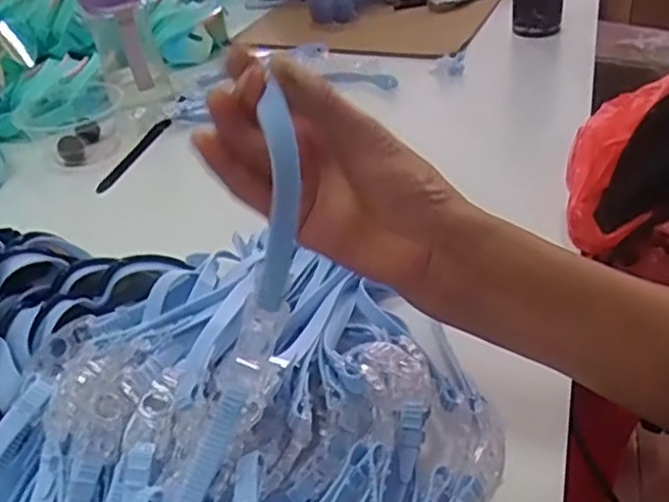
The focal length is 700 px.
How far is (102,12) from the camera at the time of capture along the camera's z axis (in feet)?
2.581

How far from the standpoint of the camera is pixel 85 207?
2.697 feet

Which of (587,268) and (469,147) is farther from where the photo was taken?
(469,147)

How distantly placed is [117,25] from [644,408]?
0.676 meters

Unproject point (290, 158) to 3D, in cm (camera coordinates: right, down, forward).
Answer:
(-1.8, -3.9, 29.7)

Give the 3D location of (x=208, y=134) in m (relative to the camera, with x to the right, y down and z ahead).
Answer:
(-0.055, -0.051, 0.316)

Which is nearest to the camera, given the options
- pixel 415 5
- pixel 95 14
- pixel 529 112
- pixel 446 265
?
pixel 446 265

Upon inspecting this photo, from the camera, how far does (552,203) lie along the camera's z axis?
100.6cm

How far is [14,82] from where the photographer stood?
2.830 feet

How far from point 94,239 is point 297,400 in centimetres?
52.4

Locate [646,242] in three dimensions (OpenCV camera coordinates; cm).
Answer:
(22.2, -0.6, 48.1)

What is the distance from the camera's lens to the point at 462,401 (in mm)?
417

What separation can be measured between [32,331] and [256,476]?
0.664 feet

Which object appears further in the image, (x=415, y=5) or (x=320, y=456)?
(x=415, y=5)

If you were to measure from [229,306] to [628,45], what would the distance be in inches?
53.05

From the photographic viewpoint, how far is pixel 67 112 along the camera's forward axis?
2.769 ft

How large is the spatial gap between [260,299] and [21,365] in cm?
19.2

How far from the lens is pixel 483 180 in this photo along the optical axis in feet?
3.247

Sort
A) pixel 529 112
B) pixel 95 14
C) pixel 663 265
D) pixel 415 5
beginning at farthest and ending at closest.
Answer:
1. pixel 415 5
2. pixel 529 112
3. pixel 95 14
4. pixel 663 265

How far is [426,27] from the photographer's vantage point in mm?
1057

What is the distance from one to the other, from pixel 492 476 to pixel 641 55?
4.417 ft

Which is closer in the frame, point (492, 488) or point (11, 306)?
point (492, 488)

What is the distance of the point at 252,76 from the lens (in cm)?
29.8
